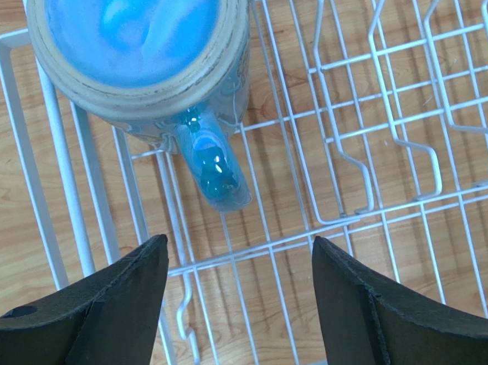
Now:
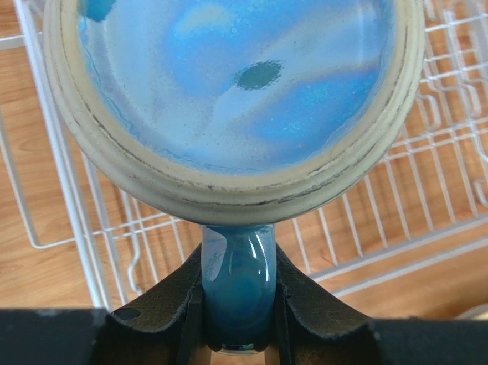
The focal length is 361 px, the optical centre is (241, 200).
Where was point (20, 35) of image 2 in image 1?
hidden
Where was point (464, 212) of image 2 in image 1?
out of view
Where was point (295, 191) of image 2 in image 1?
moved
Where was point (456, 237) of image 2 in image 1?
out of view
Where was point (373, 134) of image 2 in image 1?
moved
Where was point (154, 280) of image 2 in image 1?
[210, 320]
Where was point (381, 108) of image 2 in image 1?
moved
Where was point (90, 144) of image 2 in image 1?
moved
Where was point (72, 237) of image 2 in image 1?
hidden
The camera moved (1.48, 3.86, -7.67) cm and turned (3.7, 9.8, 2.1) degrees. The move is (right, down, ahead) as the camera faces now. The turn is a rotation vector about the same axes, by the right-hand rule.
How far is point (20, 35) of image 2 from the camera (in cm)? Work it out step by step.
Same point in image 1: hidden, so can't triangulate
Depth ≈ 34.2 cm
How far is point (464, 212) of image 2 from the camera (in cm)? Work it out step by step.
Same point in image 1: out of view, so can't triangulate
Depth ≈ 40.4 cm
